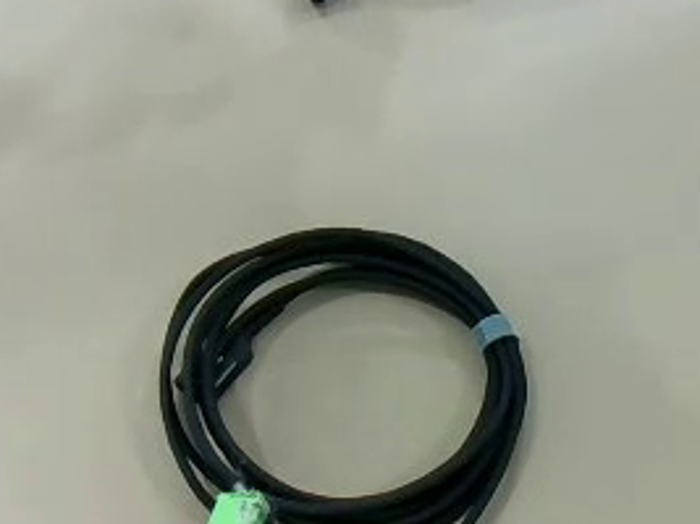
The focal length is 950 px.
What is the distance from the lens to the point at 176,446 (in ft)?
1.148

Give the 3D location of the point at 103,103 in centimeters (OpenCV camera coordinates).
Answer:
(-13.4, -8.4, 49.4)

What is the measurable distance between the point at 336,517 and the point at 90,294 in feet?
0.528

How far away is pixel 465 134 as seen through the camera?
0.458 m

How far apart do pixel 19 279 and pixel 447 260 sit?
19.8 cm

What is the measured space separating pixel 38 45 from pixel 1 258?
0.158 metres

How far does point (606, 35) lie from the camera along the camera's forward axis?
0.498m

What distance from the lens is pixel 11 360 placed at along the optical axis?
39.9 cm

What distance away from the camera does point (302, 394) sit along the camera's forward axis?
378 millimetres

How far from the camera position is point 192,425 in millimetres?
358

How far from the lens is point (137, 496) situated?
35.5 cm

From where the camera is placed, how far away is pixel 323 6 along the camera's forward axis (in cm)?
53.0

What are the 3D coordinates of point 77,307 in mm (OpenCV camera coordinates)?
(-123, 20, 414)

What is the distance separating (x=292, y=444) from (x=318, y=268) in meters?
0.084

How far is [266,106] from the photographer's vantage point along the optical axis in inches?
18.98

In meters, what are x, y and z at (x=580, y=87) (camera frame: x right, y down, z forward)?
(0.118, -0.091, 0.475)

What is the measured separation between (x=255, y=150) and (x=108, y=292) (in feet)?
0.334
